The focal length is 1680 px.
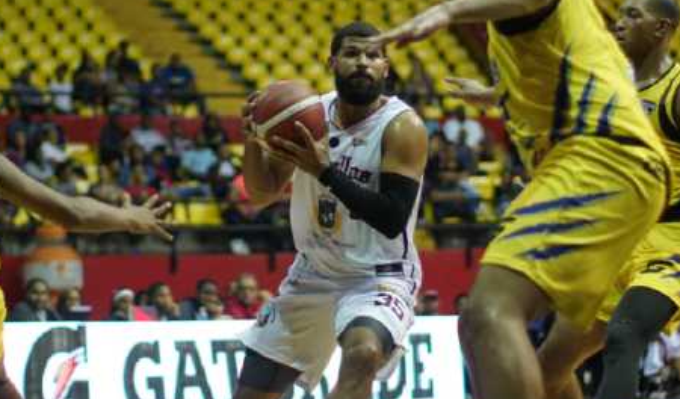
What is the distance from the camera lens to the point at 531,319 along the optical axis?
533cm

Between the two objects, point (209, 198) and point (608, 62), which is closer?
point (608, 62)

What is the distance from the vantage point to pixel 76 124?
22.8m

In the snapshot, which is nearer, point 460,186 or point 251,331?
point 251,331

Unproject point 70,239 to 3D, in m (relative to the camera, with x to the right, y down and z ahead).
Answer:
(-3.20, 0.47, 19.96)

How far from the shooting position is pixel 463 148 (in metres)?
22.7

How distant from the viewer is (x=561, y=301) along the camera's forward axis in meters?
5.32

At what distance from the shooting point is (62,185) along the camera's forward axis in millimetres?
18853

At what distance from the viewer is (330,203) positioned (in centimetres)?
704

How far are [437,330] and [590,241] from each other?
1123 cm

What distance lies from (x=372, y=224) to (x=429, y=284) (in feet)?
49.9

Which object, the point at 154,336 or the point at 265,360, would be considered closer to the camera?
the point at 265,360

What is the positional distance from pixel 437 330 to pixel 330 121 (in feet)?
31.0

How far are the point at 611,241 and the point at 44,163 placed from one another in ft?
49.8

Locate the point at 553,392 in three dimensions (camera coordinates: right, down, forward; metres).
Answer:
(0.90, 0.81, 7.03)

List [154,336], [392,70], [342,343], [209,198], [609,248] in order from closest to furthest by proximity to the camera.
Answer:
[609,248] → [342,343] → [154,336] → [209,198] → [392,70]

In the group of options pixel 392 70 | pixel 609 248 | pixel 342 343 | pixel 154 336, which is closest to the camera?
pixel 609 248

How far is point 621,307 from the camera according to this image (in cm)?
734

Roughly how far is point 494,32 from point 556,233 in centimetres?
72

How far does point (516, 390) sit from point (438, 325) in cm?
1141

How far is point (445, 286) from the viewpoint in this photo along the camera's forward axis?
22.0 metres

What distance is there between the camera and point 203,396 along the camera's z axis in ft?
47.5

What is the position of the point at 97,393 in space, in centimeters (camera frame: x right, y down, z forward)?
(-197, 158, 1373)
